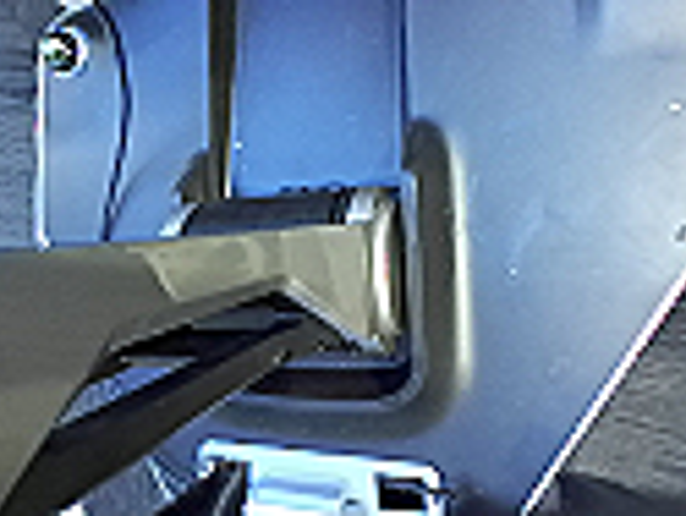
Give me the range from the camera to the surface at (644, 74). about 34 cm
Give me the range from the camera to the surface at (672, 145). about 33 cm
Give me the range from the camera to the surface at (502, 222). about 37 cm
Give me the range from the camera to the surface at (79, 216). about 51 cm
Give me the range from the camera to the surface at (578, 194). about 35 cm
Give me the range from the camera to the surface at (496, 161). about 37 cm
